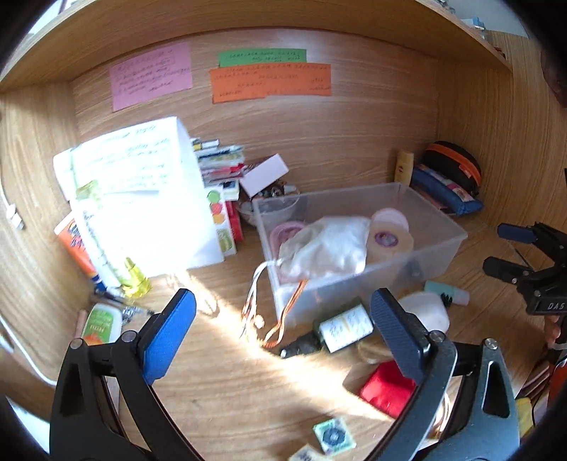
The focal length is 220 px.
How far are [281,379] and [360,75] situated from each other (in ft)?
1.61

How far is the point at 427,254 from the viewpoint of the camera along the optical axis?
0.668ft

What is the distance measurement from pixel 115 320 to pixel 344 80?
0.53 meters

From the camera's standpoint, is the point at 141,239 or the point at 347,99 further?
the point at 347,99

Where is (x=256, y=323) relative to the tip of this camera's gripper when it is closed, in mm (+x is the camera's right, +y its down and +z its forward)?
(-30, 70, 98)

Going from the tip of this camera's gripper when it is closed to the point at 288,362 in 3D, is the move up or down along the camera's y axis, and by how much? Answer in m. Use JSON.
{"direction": "down", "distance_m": 0.097}

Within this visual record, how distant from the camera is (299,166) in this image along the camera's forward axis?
405 mm

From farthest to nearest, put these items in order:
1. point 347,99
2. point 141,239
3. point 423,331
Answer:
point 347,99 > point 141,239 > point 423,331

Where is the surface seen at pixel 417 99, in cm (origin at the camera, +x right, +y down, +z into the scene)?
(31.5, -30.6, 37.4)

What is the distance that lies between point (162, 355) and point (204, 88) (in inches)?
14.11

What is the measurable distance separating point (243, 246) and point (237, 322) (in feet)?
0.45

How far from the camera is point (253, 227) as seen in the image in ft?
1.26

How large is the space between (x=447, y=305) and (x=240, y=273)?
28.3 centimetres

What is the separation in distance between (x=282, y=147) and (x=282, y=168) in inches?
3.07

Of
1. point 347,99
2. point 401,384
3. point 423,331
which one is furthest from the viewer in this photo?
point 347,99

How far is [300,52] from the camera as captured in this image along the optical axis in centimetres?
28.1

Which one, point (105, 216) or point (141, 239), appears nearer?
point (105, 216)

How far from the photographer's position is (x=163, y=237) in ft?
0.87

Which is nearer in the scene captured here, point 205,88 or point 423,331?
point 423,331

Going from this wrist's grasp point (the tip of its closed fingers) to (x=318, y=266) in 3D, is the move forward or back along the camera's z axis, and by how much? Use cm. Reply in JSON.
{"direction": "forward", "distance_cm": 4.5}

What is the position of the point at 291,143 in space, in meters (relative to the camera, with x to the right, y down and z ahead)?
(0.015, -0.158, 0.376)

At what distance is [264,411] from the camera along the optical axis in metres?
0.14

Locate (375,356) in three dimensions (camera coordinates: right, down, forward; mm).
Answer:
(92, 127, 177)

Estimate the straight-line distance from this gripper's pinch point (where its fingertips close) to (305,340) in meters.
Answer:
0.09

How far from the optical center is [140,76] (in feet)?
0.75

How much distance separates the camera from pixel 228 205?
295 millimetres

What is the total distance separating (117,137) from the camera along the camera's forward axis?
0.507 feet
